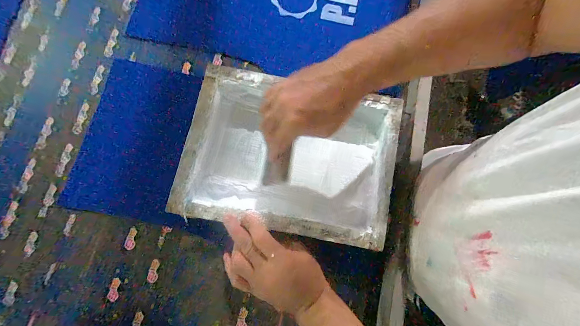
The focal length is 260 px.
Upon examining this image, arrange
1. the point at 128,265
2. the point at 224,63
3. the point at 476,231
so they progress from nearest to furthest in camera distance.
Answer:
the point at 476,231 < the point at 128,265 < the point at 224,63

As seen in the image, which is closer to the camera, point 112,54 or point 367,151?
point 367,151

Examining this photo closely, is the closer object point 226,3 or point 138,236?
point 138,236

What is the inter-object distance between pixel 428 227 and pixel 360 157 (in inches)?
5.79

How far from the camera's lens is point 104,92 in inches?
18.62

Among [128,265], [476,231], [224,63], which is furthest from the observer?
[224,63]

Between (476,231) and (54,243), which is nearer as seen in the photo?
(476,231)

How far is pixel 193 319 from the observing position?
0.399m

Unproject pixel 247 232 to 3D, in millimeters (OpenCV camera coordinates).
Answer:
(-60, 98, 368)

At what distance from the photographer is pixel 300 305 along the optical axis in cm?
35.2

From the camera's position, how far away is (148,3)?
1.624ft

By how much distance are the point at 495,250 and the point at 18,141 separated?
0.715 metres

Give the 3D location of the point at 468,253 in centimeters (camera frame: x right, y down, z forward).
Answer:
(19.4, 9.8, 28.4)

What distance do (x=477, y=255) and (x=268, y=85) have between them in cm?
35.5

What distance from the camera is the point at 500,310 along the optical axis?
0.242 m

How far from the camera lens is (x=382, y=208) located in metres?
0.387

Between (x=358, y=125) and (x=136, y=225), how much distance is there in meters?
0.412

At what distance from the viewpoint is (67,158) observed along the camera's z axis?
17.71 inches

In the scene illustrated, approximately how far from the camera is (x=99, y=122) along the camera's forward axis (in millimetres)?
465

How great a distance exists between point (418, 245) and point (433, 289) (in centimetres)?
5.8

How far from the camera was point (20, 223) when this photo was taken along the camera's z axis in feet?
1.399

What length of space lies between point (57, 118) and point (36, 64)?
12.4 cm

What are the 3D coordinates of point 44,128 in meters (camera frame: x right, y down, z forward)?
(-0.435, -0.060, 0.462)
